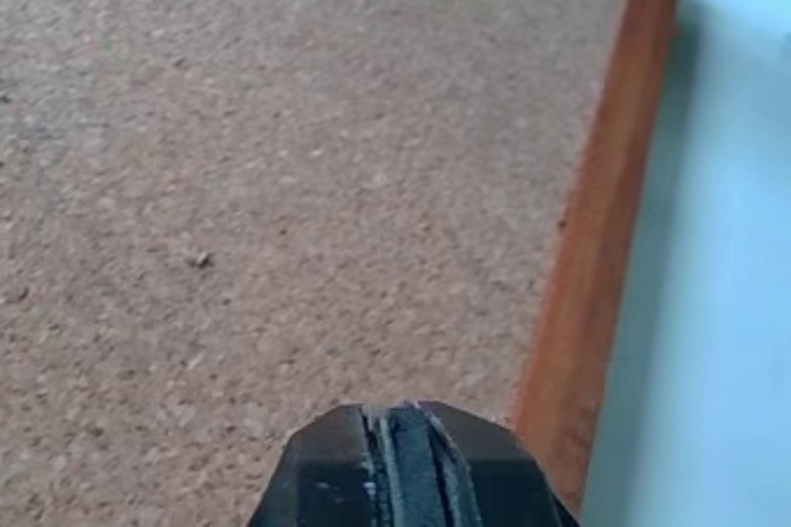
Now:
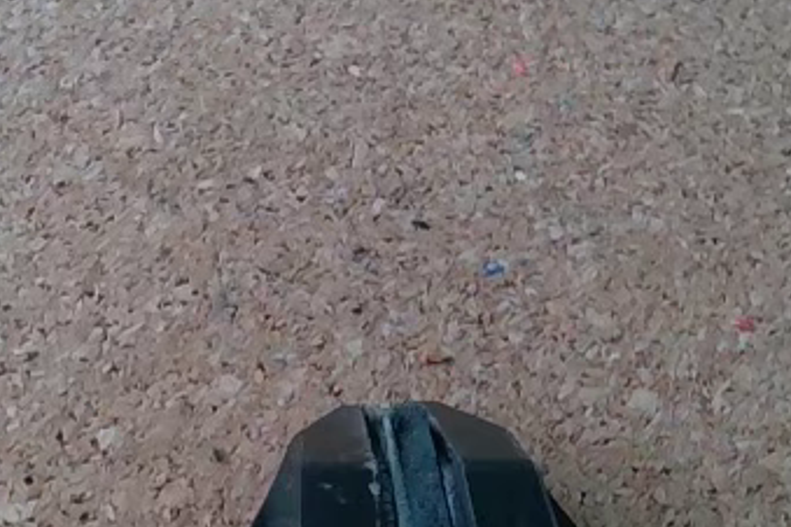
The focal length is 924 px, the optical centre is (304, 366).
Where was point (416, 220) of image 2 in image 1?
[4, 98]
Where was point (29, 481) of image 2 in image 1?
out of view
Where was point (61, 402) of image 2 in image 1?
out of view
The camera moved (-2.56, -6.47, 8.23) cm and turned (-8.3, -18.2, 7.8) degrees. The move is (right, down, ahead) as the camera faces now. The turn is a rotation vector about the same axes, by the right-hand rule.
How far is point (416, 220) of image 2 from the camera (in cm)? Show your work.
Match in image 1: (4, 98)
Lens distortion: small
Without the rotation = (4, 98) rotated by (8.3, 18.2, -7.8) degrees = (258, -11)
Disparity in y = -11 - 220 = -231 px
Pixels from centre = -11 - 366 = -377 px
Depth = (focal length × move down - pixels from centre × move ahead) / disparity = (924 × (-6.47) - (-377) × 8.23) / (-231) = (-5978.28 - (-3102.71)) / (-231) = -2875.57 / (-231) = 12.4 cm
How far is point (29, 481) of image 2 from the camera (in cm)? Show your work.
Match in image 1: out of view, so can't triangulate
Depth by eye ≈ 10.8 cm
